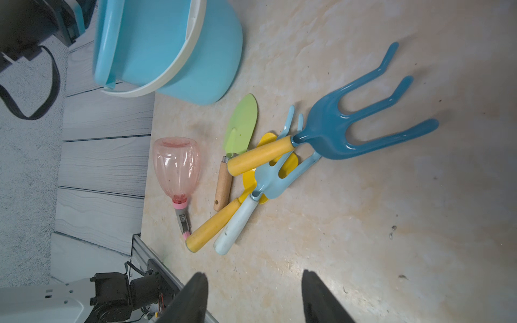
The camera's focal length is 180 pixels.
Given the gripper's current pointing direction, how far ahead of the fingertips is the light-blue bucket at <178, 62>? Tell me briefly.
Roughly 0.187 meters.

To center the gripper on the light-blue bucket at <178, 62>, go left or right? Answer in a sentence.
The answer is left.

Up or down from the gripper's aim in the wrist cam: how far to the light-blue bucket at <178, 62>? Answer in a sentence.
That's 0.100 meters up, gripper frame.

